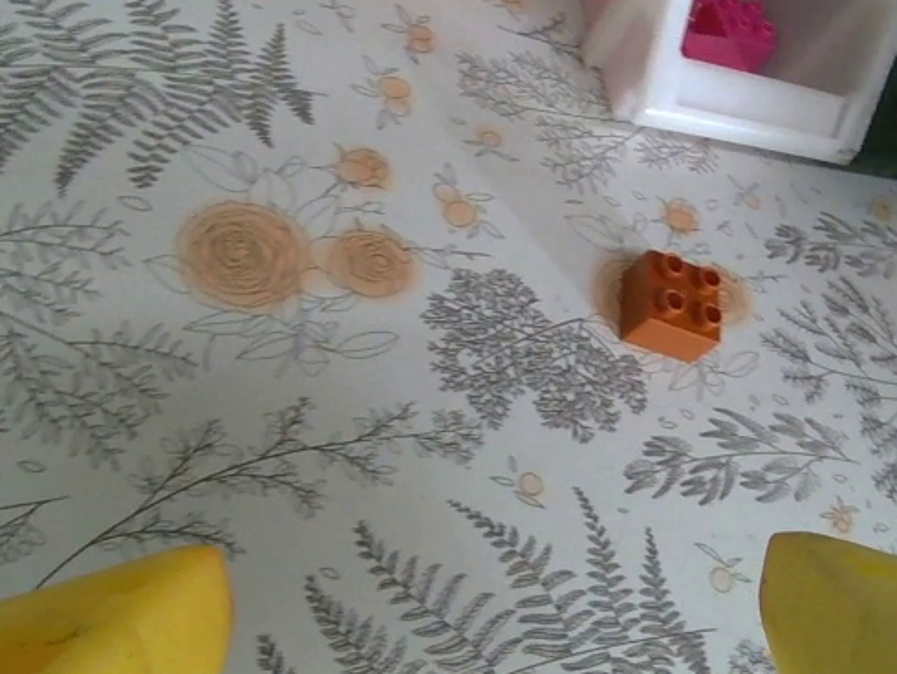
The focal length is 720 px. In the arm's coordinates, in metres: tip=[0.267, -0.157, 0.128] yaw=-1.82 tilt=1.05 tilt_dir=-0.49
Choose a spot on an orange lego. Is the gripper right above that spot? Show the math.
Orange lego: at (669, 317)
Going straight down, the gripper lands at: (327, 660)
Error right in the image ~ 0.106 m
Error up in the image ~ 0.112 m
Image right, in the arm's axes = (cos(yaw), sin(yaw)) = (cos(-1.82), sin(-1.82)) = (-0.247, -0.969)
Image up, in the arm's axes = (-sin(yaw), cos(yaw)) = (0.969, -0.247)
Move = error right * image right + error up * image up = 0.106 * (-0.247, -0.969) + 0.112 * (0.969, -0.247) = (0.082, -0.130) m
Goal = tip + move = (0.267, -0.157) + (0.082, -0.130) = (0.349, -0.287) m
Distance to move = sqrt(0.082**2 + (-0.130)**2) = 0.154 m
Lined up (within 0.02 m)? 0.154 >= 0.02, so no
